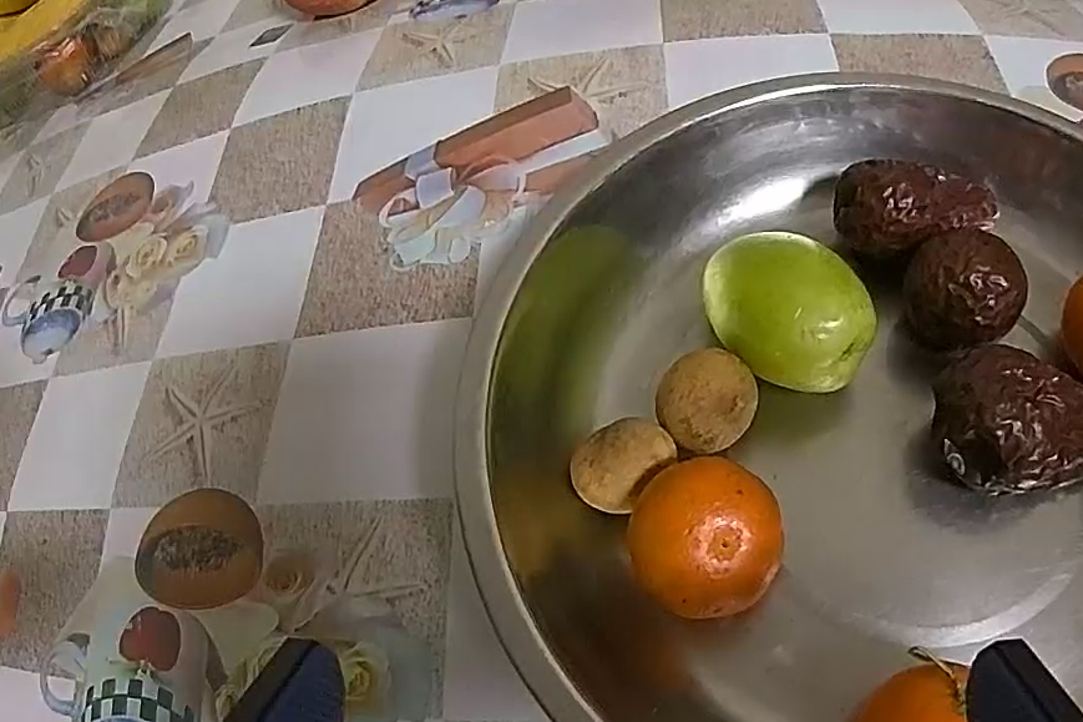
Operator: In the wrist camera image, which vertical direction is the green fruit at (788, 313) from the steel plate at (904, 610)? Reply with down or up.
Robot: Up.
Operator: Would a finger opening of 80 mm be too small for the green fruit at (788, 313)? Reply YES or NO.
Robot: NO.
